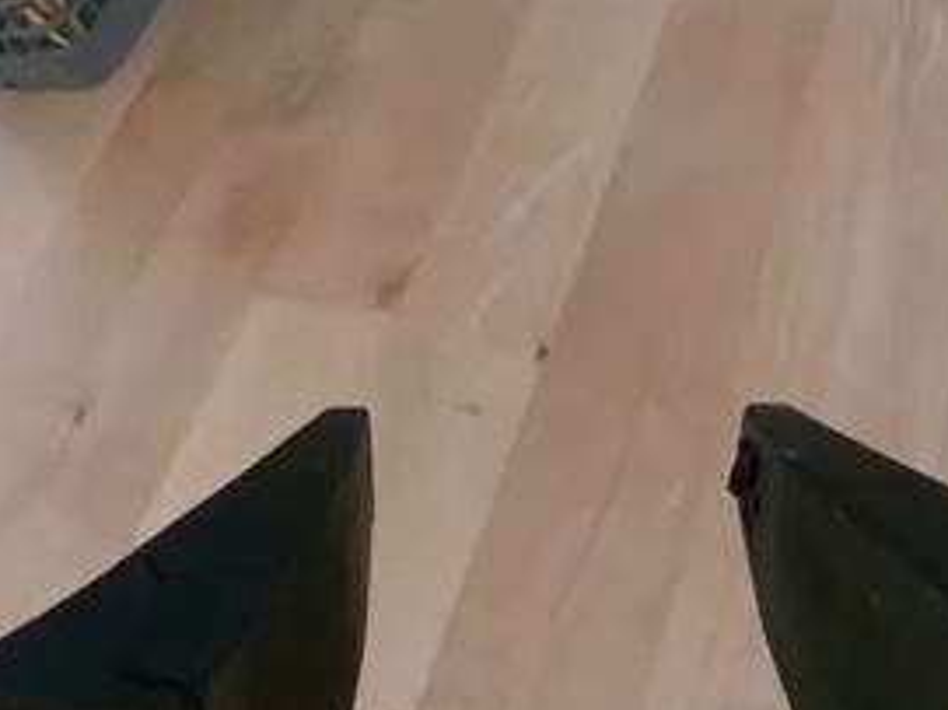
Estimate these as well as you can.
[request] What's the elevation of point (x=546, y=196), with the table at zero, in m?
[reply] about 0.000 m
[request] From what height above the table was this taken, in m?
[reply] about 0.235 m
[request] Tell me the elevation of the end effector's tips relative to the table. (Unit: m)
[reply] about 0.138 m
